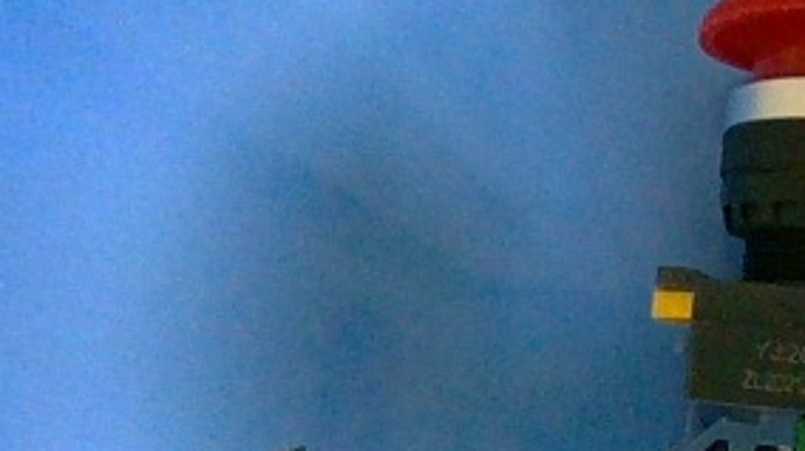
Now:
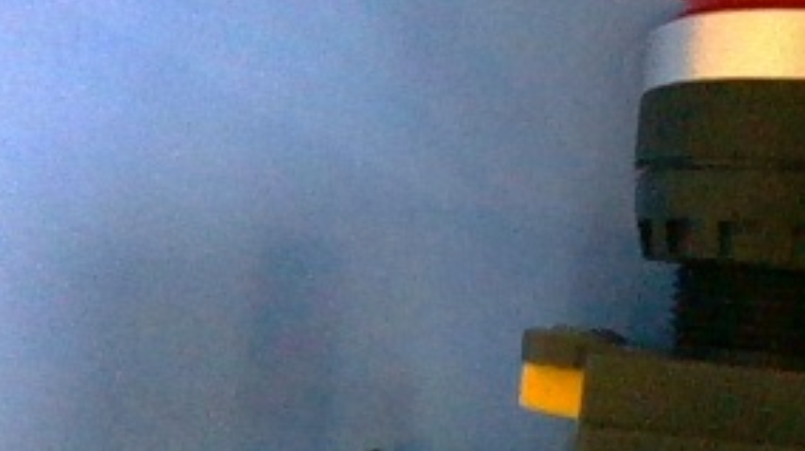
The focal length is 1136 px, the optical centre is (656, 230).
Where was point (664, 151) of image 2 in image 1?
[741, 162]
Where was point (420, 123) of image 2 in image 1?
[571, 153]
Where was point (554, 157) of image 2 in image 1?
[659, 175]
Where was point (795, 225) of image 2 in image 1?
out of view
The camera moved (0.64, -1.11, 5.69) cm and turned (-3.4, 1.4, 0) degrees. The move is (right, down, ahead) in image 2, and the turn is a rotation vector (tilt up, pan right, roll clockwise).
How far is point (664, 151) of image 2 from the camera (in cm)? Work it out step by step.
In image 1: (741, 162)
Lens distortion: small
Corrected for the turn = (741, 162) rotated by (3.4, -1.4, 0) degrees = (714, 94)
Shift in y = 94 - 151 = -57 px
Pixels from centre = 94 - 230 = -136 px
Depth = (focal length * move down - pixels from centre * move ahead) / shift = (1136 * (-1.11) - (-136) * 5.69) / (-57) = (-1260.96 - (-773.84)) / (-57) = -487.12 / (-57) = 8.5 cm
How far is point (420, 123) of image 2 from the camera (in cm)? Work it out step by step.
In image 1: (571, 153)
Lens distortion: small
Corrected for the turn = (571, 153) rotated by (3.4, -1.4, 0) degrees = (542, 85)
Shift in x = 542 - 420 = 122 px
Pixels from centre = 542 - 656 = -114 px
Depth = (focal length * move right - pixels from centre * move ahead) / shift = (1136 * 0.64 - (-114) * 5.69) / 122 = (727.04 - (-648.66)) / 122 = 1375.7 / 122 = 11.3 cm
